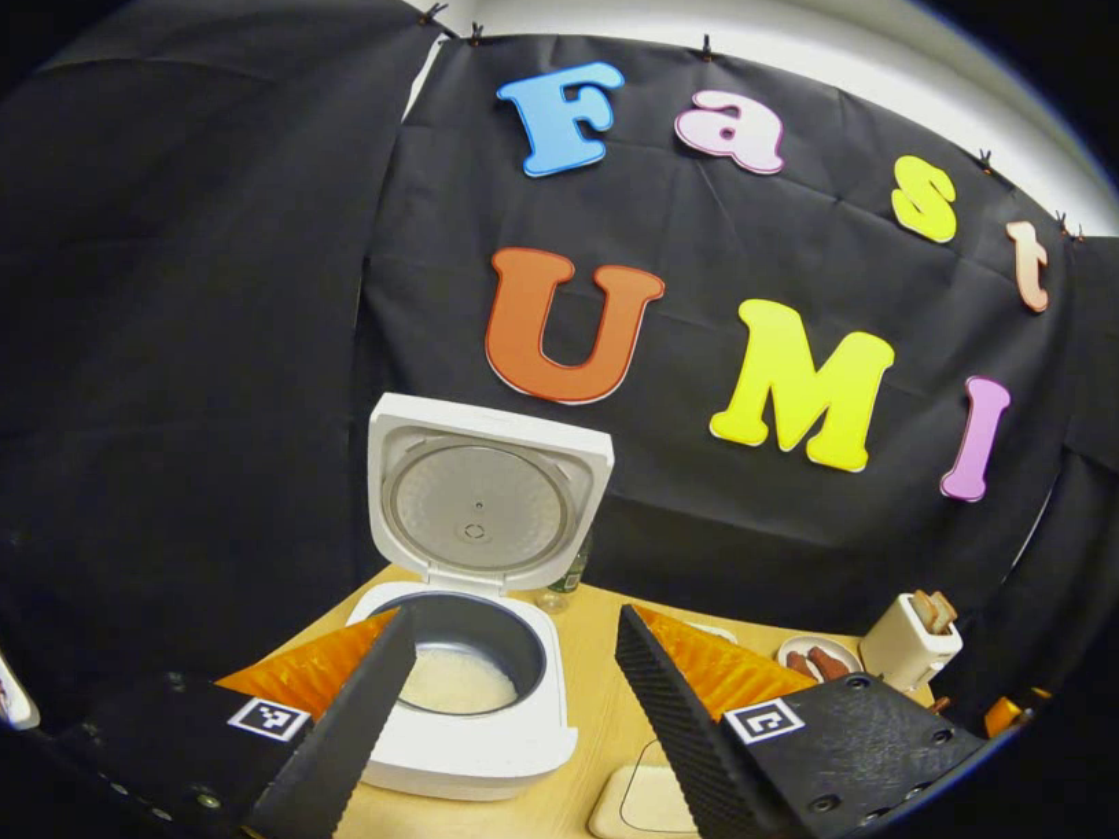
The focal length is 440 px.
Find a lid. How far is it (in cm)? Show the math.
Location: (485, 478)
Opposite edges: (367, 480), (592, 517)
Size in pixels = √((592 − 367)² + (517 − 480)²) = 228 px
Actual size ≈ 22.0 cm
Distance = focal length × actual size ÷ size in pixels = 440 × 22.0 ÷ 228 = 42.5 cm
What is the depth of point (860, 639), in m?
0.59
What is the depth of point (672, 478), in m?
0.76
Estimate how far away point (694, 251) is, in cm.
66.9
